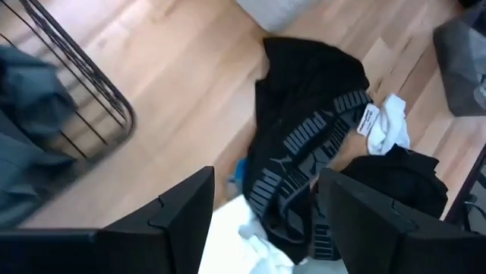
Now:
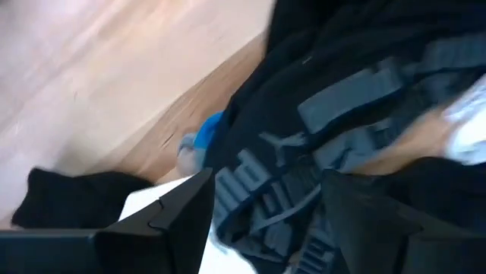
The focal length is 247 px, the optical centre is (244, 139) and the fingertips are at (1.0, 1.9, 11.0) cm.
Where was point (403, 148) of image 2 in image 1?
[345, 155]
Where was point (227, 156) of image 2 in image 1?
[256, 174]
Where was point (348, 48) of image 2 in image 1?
[297, 110]
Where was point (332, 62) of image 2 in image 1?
[292, 119]
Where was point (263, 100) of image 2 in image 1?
[265, 143]
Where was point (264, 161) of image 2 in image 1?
[276, 171]
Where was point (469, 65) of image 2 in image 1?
[357, 105]
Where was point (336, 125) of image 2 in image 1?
[306, 149]
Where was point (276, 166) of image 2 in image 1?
[283, 171]
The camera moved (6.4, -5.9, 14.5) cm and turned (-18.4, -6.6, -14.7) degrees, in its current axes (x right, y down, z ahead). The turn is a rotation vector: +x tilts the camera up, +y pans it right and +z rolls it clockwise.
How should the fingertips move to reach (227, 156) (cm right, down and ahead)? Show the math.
Match in image 1: (256, 174)
Lens distortion: small
Corrected for the turn = (256, 174) rotated by (18.4, 6.6, 14.7) degrees = (286, 100)
Shift in x = 286 - 227 = 59 px
Pixels from centre = 286 - 244 = 42 px
Depth = (focal length × move right - pixels from centre × move ahead) / shift = (247 × 6.4 - 42 × 14.5) / 59 = (1580.8 - 609) / 59 = 971.8 / 59 = 16.5 cm
Right of the camera = (x - centre x) × depth / focal length = (227 - 244) × 16.5 / 247 = -1.1 cm
Down from the camera = (y - centre y) × depth / focal length = (156 - 139) × 16.5 / 247 = 1.1 cm
Offset = (right, down, depth) - fingertips = (-1.1, 1.1, 16.5) - (1.0, 1.9, 11.0) = (-2.1, -0.8, 5.5) cm
Is that point where the fingertips would close? no
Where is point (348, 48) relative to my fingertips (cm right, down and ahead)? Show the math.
Match in image 1: (297, 110)
Lens distortion: small
Corrected for the turn = (297, 110) rotated by (18.4, 6.6, 14.7) degrees = (351, 43)
Shift in y = 43 - 48 = -5 px, too small to triangulate
Depth ≈ 17.0 cm
Right of the camera = (x - centre x) × depth / focal length = (348 - 244) × 17.0 / 247 = 7.2 cm
Down from the camera = (y - centre y) × depth / focal length = (48 - 139) × 17.0 / 247 = -6.3 cm
Offset = (right, down, depth) - fingertips = (7.2, -6.3, 17.0) - (1.0, 1.9, 11.0) = (6.2, -8.2, 6.0) cm
Is that point where the fingertips would close? no
